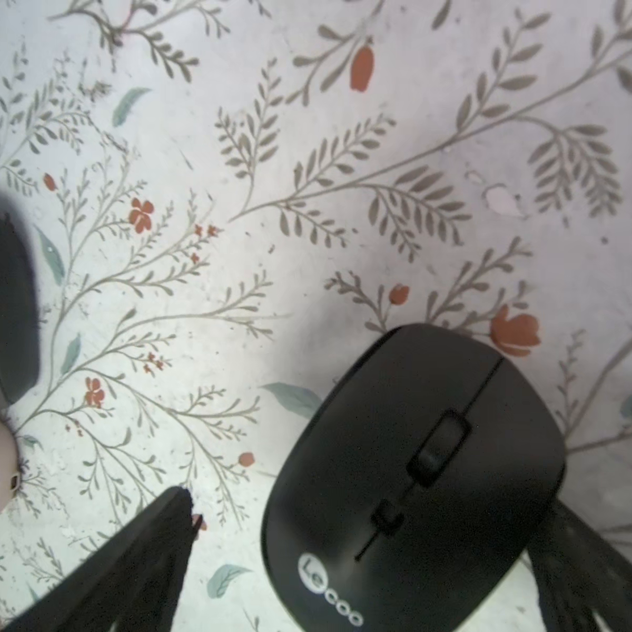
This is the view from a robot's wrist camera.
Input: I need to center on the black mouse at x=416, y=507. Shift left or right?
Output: Right
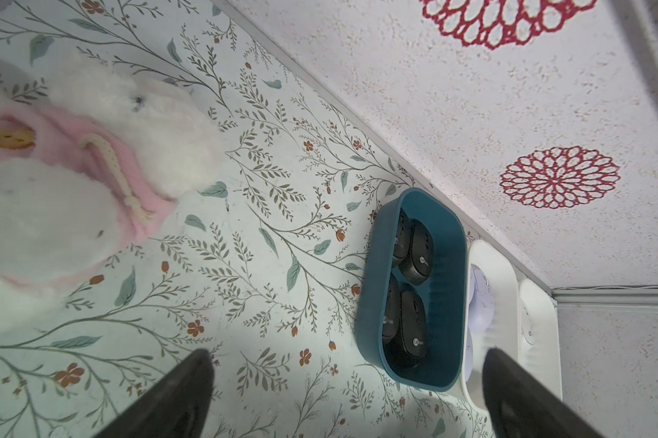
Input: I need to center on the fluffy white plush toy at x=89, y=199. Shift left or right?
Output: Left
